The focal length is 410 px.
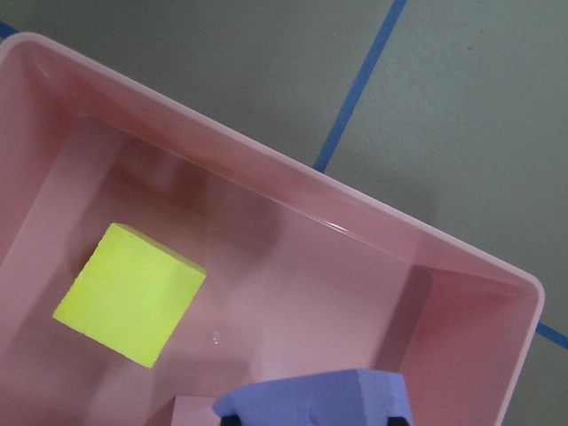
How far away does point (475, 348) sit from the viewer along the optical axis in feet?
0.901

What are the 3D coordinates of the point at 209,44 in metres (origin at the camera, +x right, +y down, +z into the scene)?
(-0.057, -0.129, 0.312)

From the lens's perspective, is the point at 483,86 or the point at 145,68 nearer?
the point at 145,68

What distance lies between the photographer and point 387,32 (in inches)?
13.46

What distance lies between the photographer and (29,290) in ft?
0.917

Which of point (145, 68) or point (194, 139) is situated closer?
point (194, 139)

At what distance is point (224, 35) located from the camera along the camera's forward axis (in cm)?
31.4

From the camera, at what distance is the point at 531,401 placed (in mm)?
360

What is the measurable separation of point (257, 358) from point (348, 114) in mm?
204

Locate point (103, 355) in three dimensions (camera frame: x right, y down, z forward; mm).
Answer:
(-126, 98, 288)

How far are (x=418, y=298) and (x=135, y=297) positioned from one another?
0.220 metres

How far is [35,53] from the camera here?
0.204 meters

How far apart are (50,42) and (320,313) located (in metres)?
0.246

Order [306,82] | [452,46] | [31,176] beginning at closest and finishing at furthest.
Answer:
[31,176]
[306,82]
[452,46]

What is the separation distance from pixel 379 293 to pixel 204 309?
0.137 meters

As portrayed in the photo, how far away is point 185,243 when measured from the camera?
301 mm

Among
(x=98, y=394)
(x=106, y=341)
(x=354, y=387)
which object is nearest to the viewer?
(x=354, y=387)

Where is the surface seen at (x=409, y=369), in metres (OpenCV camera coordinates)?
(0.099, 0.122, 0.323)

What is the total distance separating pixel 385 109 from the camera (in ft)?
1.114

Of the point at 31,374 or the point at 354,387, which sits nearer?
the point at 354,387

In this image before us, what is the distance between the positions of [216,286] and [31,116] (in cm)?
16.0

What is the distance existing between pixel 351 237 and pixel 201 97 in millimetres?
158

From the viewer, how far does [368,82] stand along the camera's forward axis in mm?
337
